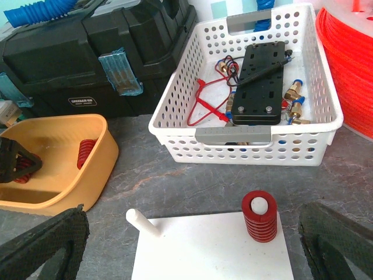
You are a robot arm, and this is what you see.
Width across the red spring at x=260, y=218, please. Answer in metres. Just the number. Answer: 0.027
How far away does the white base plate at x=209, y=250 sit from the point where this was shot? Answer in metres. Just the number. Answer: 0.231
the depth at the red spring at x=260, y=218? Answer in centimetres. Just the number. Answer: 18.9
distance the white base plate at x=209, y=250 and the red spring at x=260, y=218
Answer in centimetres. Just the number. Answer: 7.5
